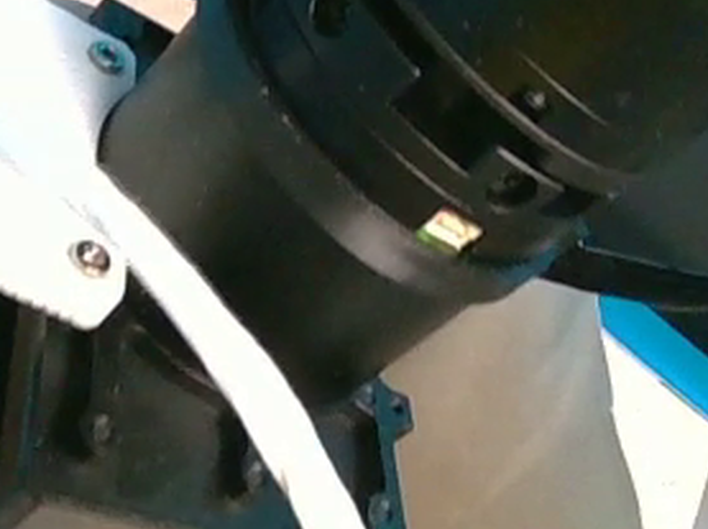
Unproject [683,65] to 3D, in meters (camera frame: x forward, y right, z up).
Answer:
(0.102, 0.034, 0.021)

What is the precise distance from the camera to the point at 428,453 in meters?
0.182

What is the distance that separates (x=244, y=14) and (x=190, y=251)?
31mm

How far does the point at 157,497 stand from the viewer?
122 mm

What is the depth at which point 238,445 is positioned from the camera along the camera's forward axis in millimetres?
134

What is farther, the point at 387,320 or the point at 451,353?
the point at 451,353

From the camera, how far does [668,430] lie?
593 mm

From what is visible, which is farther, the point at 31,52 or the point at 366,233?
the point at 31,52

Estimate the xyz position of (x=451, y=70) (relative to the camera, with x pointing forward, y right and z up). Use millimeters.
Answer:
(106, 10, 21)

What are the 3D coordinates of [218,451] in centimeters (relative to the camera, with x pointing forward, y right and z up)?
(13.2, -1.8, -2.5)

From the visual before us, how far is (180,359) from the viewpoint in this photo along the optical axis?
0.439ft

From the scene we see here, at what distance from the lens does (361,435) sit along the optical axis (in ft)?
0.508

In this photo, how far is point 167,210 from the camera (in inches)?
5.01

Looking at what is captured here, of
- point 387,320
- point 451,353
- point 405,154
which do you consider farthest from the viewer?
point 451,353

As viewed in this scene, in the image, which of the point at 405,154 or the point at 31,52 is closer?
the point at 405,154

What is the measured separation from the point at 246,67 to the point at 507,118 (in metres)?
0.031

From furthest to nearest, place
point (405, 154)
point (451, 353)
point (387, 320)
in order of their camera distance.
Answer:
point (451, 353), point (387, 320), point (405, 154)

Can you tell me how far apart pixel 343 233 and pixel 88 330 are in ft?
0.119

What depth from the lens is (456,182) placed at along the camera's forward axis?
112mm

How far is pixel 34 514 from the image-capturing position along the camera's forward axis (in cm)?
11.4

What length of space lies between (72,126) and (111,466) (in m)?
0.047

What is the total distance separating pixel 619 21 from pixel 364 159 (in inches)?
1.24

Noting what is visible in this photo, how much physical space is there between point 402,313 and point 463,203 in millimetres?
22
